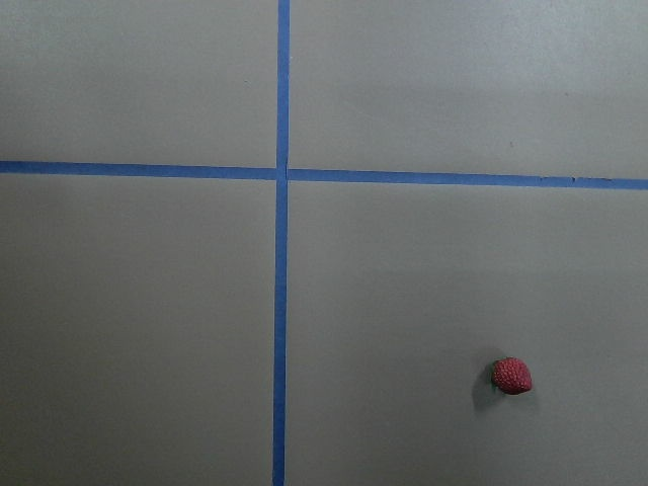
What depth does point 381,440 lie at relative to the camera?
1.329 feet

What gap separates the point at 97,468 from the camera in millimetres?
381

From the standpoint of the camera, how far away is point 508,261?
42.1 cm

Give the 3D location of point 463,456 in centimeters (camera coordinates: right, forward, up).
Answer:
(12.2, 41.2, -18.4)

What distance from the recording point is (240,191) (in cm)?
39.8

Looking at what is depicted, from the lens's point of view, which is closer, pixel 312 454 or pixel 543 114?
pixel 312 454

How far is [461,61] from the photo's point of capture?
420 mm

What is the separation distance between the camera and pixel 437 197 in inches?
16.35

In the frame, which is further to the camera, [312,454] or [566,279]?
[566,279]

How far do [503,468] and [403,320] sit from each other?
0.524 feet

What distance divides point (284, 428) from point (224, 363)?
0.07 meters

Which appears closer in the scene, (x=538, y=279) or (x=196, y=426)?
(x=196, y=426)

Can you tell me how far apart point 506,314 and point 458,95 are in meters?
0.20

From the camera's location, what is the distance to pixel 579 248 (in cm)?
42.8

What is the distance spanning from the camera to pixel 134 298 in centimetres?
38.7

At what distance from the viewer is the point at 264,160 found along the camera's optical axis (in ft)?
1.31

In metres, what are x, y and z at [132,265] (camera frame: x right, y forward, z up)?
(-0.158, 0.387, -0.017)

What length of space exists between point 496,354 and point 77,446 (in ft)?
1.18

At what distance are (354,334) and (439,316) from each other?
77 mm

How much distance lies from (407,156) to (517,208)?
0.363 feet

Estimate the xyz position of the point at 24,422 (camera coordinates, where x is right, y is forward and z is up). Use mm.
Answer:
(-240, 376, -142)
